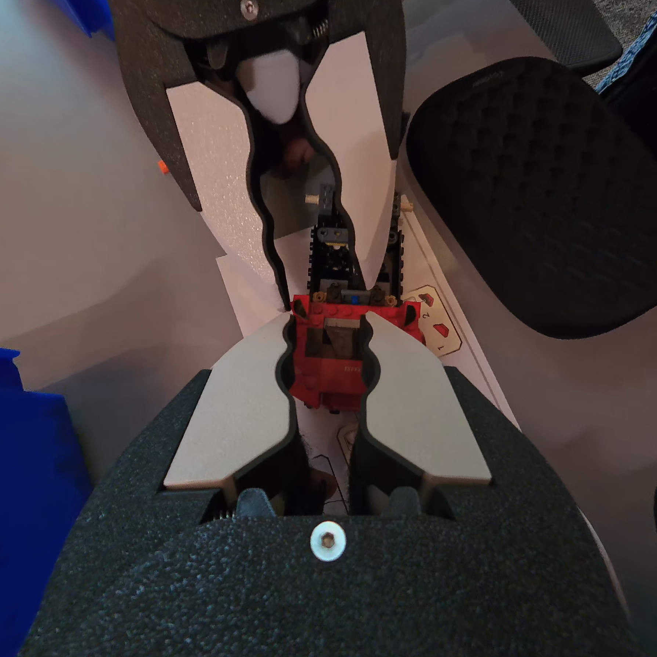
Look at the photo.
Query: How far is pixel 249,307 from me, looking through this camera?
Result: Somewhere near 18.1 cm.
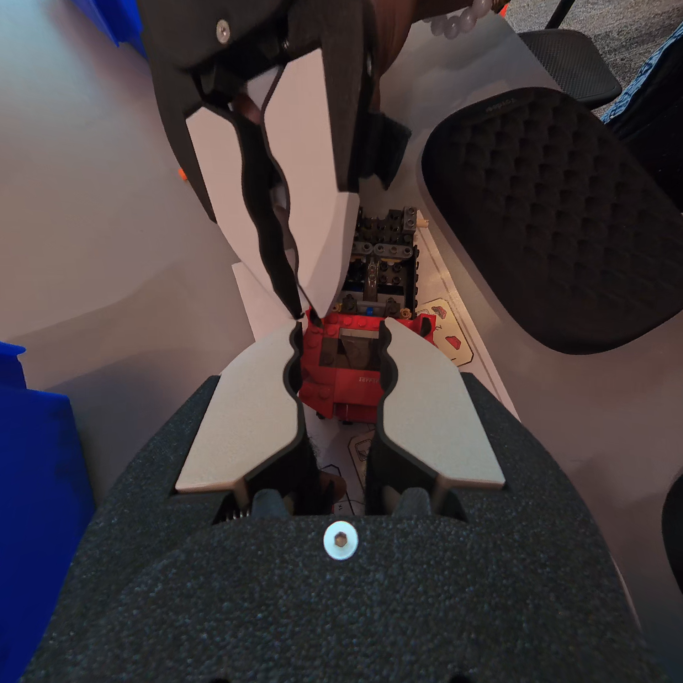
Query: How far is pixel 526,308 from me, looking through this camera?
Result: Somewhere near 17.1 cm.
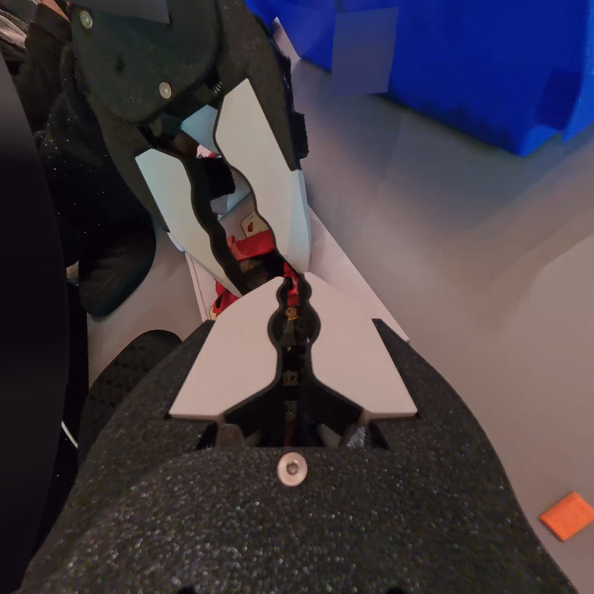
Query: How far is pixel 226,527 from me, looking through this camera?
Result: Somewhere near 4.2 cm.
